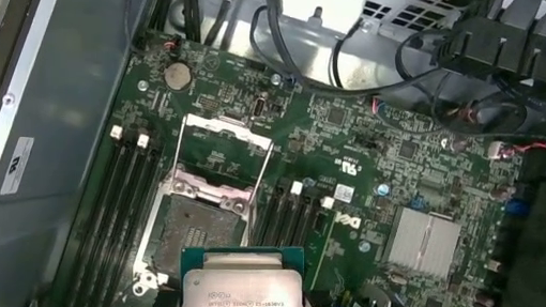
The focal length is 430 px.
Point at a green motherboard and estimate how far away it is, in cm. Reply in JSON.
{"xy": [348, 190], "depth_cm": 31.6}
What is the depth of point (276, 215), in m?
0.31
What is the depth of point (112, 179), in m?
0.32
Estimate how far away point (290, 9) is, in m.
0.24
